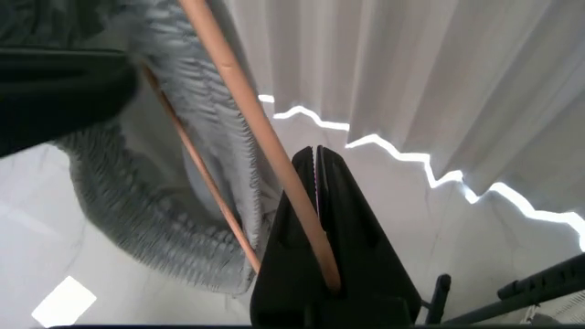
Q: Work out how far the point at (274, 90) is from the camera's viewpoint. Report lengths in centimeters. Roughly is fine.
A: Around 145 centimeters.
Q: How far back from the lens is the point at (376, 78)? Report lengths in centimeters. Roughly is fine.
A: The depth is 114 centimeters.
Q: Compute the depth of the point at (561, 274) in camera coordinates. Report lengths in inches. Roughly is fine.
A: 18 inches.
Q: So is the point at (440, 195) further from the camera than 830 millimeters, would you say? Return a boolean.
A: true
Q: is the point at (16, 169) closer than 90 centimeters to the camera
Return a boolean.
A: false
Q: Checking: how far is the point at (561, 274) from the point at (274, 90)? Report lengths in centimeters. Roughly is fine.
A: Roughly 124 centimeters in a straight line.
